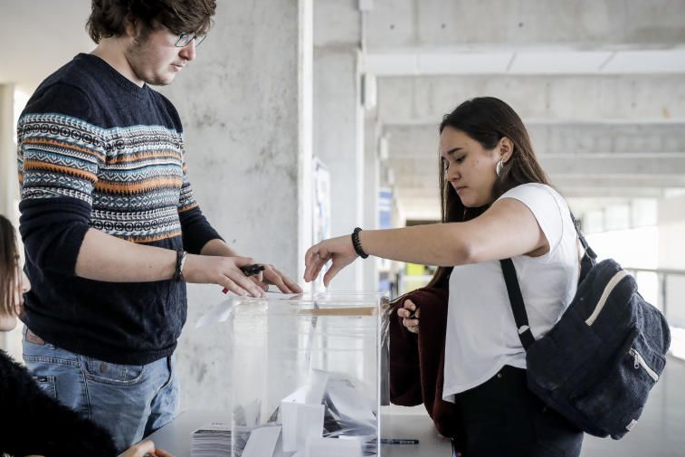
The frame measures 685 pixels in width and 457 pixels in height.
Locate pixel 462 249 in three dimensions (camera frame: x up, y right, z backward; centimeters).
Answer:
(-4, 24, -152)

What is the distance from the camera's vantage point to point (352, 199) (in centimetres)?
714

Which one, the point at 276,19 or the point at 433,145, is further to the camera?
the point at 433,145

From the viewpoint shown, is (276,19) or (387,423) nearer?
(387,423)

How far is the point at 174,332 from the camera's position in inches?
68.2

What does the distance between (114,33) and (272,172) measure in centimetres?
182

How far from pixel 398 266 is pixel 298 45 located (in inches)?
505

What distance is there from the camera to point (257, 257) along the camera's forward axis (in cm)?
345

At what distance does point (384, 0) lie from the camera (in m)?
6.56

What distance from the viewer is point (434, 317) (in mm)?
1871

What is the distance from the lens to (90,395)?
160 centimetres

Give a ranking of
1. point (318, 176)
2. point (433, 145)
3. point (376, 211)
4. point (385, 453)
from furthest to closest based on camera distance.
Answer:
point (433, 145) > point (376, 211) > point (318, 176) > point (385, 453)

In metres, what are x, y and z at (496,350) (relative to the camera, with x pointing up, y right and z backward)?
(-0.26, 0.33, -1.66)

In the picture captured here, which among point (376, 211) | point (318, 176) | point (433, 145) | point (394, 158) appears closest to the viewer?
point (318, 176)

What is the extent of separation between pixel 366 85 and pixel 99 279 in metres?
6.57

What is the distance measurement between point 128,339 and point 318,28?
554 centimetres

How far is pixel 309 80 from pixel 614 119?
22.6ft

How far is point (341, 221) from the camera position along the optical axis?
7206 millimetres

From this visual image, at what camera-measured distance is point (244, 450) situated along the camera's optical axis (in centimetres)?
147

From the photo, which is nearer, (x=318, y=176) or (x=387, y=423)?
(x=387, y=423)

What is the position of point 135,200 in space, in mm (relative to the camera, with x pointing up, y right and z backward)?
(59, -436, -1611)

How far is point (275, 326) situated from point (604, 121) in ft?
30.2

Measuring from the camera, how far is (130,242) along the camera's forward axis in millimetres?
1551
